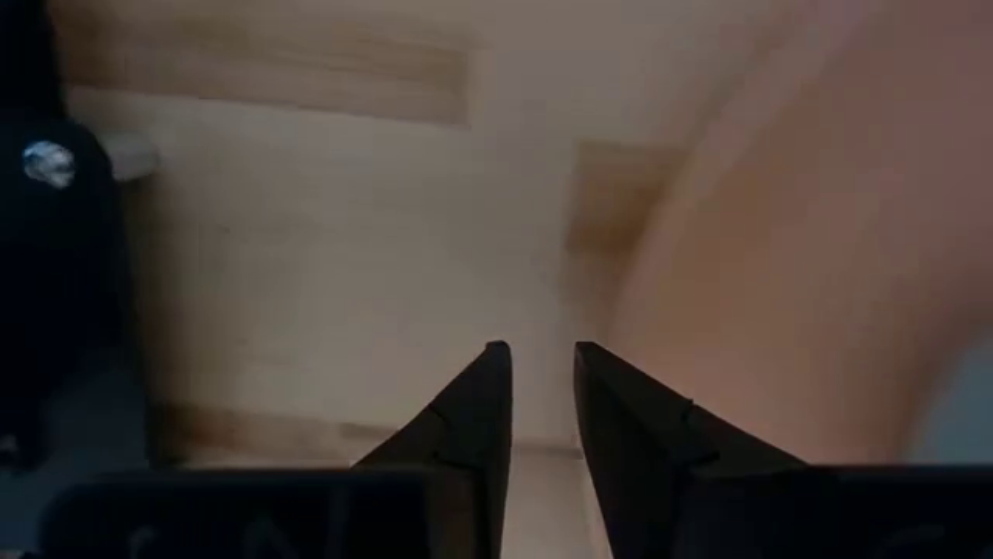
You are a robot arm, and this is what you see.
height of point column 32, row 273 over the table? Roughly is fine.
1 inch
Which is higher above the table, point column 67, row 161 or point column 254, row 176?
Point column 67, row 161
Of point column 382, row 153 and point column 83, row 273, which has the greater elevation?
Point column 83, row 273
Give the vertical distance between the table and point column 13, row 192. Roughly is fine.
1 inch
